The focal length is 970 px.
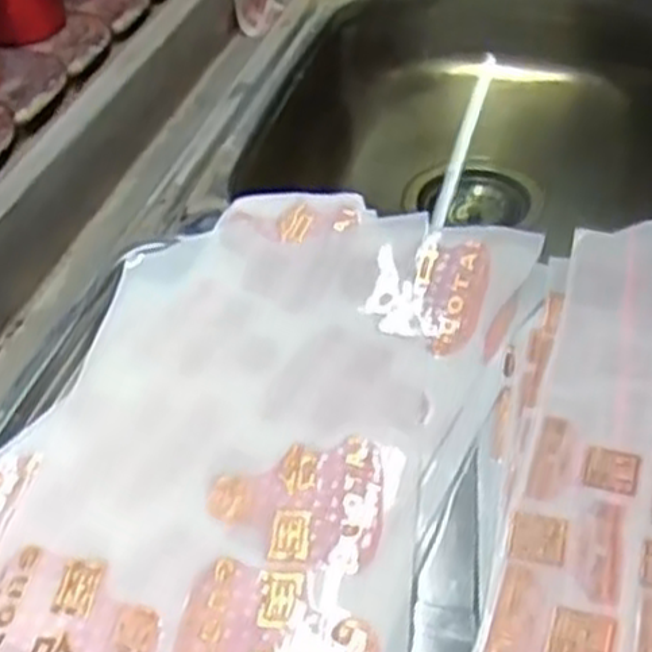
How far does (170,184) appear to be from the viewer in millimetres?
626

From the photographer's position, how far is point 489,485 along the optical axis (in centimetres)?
42.5

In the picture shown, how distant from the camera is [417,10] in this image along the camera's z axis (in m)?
0.91

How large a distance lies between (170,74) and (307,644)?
1.603ft

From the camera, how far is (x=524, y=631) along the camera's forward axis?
0.37 meters

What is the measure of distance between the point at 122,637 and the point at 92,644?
0.01 meters

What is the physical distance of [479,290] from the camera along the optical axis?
51.3 cm

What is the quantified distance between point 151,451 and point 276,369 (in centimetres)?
7.8

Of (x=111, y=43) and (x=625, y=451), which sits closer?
(x=625, y=451)

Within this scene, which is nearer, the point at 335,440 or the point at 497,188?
the point at 335,440

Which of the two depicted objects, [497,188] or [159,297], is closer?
[159,297]

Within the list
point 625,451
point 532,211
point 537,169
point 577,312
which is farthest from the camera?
point 537,169

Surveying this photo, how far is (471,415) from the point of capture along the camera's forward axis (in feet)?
1.50

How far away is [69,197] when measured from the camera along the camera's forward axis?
63.3 centimetres

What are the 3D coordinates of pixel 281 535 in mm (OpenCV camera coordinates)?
(-19, 88, 416)

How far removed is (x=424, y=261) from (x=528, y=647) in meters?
0.22

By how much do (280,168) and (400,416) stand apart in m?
0.57

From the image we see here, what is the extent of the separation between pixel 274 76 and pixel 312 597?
48.1cm

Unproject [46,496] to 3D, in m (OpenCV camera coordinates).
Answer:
(-0.126, 0.076, 0.437)

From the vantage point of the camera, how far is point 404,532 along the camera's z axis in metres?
0.41

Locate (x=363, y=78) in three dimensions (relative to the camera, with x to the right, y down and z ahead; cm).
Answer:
(3.7, -24.1, 93.4)

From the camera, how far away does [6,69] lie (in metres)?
0.73

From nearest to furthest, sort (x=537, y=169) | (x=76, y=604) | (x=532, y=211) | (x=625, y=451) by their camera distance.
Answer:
(x=76, y=604) → (x=625, y=451) → (x=532, y=211) → (x=537, y=169)
